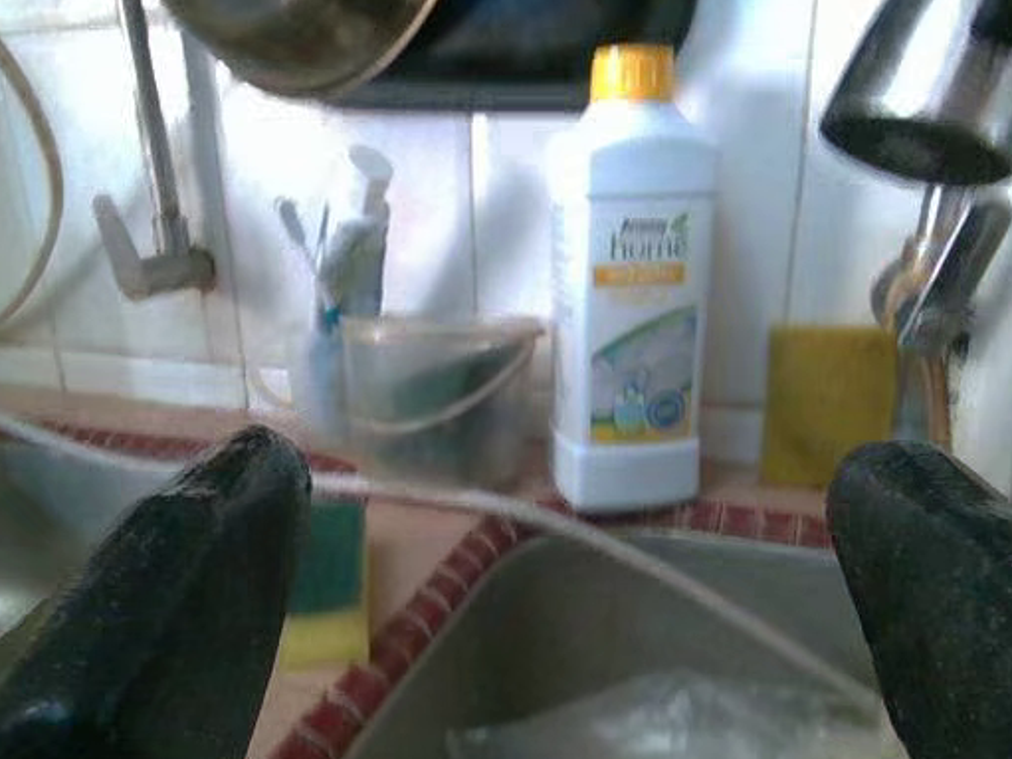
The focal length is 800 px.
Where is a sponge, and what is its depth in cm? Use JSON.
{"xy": [832, 375], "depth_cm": 42.2}
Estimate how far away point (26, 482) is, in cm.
58.4
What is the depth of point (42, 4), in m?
0.560
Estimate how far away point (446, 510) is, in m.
0.431
